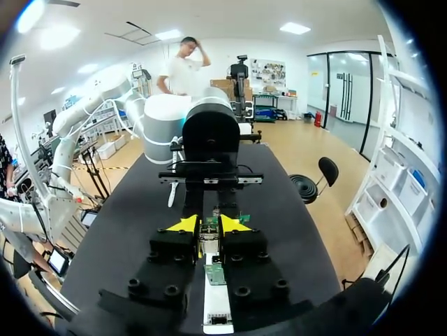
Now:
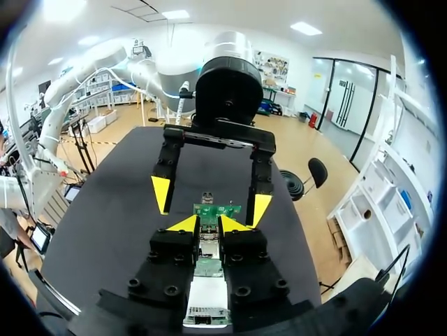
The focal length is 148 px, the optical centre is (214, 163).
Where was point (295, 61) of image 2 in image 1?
[291, 63]
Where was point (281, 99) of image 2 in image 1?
[284, 104]
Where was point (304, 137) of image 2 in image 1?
[312, 138]
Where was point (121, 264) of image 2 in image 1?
hidden
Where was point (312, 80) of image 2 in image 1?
[310, 79]
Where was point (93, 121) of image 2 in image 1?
[103, 147]
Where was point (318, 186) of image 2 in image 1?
[331, 184]
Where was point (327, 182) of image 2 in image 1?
[340, 178]
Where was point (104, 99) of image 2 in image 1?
[111, 125]
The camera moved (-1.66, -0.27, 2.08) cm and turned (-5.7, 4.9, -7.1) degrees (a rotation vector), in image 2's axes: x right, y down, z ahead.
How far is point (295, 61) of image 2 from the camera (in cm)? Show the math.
Match in image 1: (291, 63)
Lens distortion: too large to triangulate
Depth ≈ 302.0 cm
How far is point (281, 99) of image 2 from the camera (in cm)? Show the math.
Match in image 1: (284, 104)
Lens distortion: too large to triangulate
Depth ≈ 371.8 cm
